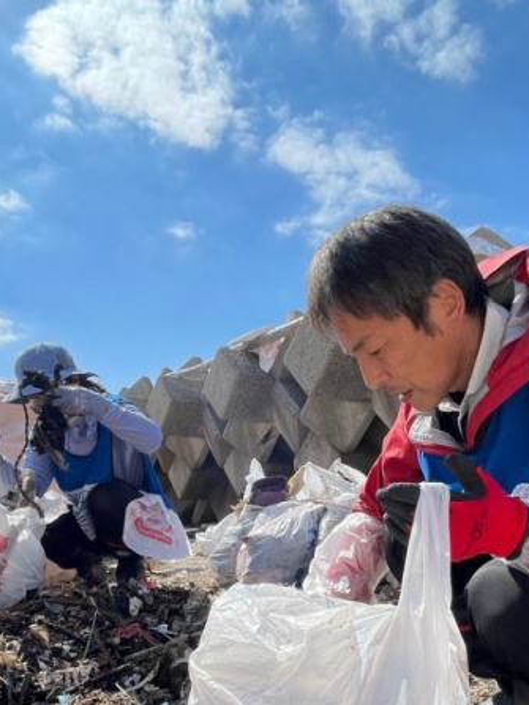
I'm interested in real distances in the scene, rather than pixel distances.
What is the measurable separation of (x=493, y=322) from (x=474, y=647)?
2.87 ft

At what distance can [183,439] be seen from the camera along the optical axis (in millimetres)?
7970

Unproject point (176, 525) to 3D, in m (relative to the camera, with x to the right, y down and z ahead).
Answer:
(-0.58, 1.16, 4.23)

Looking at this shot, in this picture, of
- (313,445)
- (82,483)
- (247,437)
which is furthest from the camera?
(247,437)

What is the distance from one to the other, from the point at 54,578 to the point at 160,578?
0.74 metres

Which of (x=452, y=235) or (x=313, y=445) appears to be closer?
(x=452, y=235)

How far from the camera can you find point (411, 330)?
153 centimetres

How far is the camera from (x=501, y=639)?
1506 millimetres

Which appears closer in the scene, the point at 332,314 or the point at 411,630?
the point at 411,630

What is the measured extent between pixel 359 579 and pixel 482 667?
16.4 inches

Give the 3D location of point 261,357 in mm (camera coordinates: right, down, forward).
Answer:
(-25, 98, 6503)

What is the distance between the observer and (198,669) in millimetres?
1027

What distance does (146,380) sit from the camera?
10.0 m

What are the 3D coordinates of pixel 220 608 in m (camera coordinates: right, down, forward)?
(-0.08, 0.47, 1.15)

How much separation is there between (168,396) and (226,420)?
1.24 meters

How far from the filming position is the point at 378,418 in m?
4.90

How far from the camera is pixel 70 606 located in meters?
3.81

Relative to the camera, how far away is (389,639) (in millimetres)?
1011

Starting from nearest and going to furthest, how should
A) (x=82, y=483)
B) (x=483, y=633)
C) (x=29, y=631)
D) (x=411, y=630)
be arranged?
(x=411, y=630) < (x=483, y=633) < (x=29, y=631) < (x=82, y=483)

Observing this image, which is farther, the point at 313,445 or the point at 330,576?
the point at 313,445

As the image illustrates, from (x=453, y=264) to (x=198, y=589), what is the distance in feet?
10.6

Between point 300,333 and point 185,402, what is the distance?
271 cm

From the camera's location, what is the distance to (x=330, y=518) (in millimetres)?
3354
